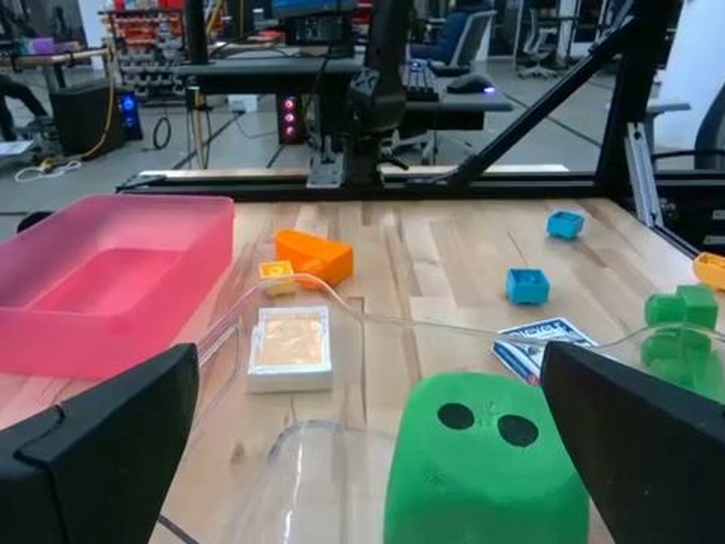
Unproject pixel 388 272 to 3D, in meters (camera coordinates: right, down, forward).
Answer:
(0.028, 0.001, 0.538)

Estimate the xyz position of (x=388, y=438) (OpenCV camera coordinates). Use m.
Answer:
(0.017, 0.109, 0.320)

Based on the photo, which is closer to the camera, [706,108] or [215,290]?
[215,290]

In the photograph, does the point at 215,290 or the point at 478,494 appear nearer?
the point at 478,494

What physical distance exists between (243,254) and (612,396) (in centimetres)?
52.5

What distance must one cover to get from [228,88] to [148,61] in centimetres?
423.4

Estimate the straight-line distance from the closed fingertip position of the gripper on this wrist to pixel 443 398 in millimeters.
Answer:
135

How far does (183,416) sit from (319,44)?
140.9cm

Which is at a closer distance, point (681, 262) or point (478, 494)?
point (478, 494)

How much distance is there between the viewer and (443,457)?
20.1cm

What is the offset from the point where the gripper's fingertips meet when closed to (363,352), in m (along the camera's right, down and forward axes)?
(-0.003, 0.047, 0.296)

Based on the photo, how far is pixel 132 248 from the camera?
1.920ft

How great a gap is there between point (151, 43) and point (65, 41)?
2.518 ft

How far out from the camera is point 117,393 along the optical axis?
76 millimetres

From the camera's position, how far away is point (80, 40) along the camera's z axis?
4497 millimetres

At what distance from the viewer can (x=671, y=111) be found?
6.271 ft

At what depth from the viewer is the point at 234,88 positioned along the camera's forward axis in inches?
47.71

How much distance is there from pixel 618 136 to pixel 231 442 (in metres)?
0.665

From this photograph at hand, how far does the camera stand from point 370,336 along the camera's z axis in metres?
0.427

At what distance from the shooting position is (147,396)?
0.262ft

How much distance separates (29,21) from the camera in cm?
415.7

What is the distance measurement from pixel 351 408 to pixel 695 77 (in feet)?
7.654

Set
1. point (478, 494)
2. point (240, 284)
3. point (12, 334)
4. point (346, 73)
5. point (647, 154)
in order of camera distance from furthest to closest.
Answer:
point (346, 73) → point (647, 154) → point (240, 284) → point (12, 334) → point (478, 494)

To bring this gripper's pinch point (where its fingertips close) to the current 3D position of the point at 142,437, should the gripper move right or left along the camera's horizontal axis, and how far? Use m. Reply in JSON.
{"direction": "left", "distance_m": 0.039}

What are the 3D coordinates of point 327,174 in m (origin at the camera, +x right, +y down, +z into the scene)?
(-0.058, -0.156, 0.789)

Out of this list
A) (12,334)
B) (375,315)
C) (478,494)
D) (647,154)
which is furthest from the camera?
(647,154)

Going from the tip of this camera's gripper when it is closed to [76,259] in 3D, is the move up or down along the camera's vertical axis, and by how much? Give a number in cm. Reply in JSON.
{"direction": "up", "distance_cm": 3.5}
